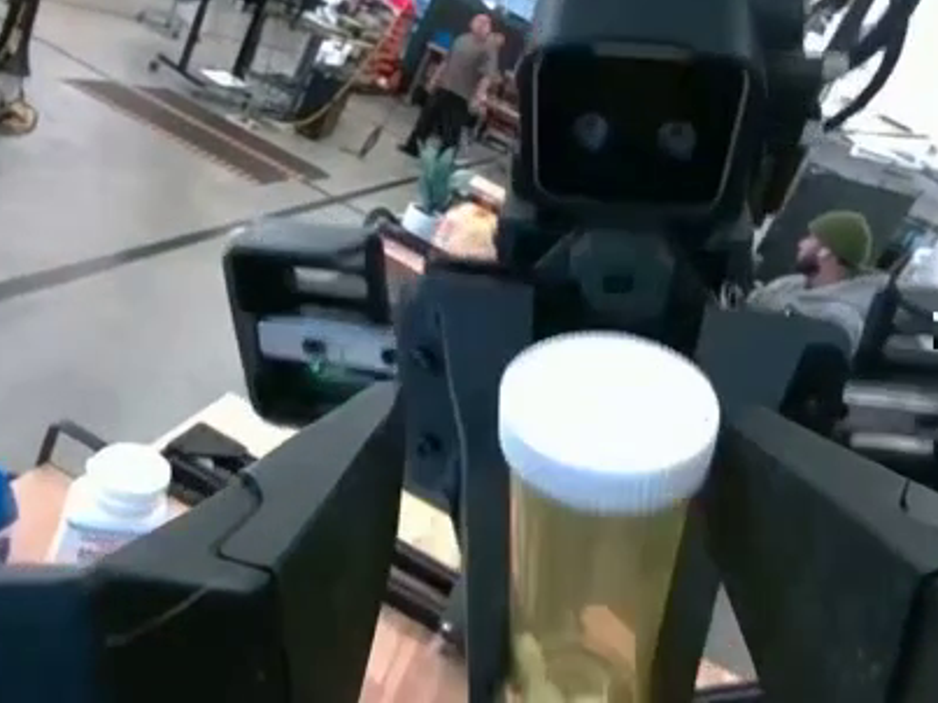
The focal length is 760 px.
<question>How much approach distance remains between the fingertips and the white-lidded jar @ (117,494)?</question>
<answer>232 mm</answer>
<question>How far apart are the fingertips and the white cap @ (583,438)?</question>
<answer>21 mm</answer>
<question>which direction should the robot hand go, and how much, to face the white-lidded jar @ (117,494) straight on</question>
<answer>left: 205 mm, down: 177 mm</answer>
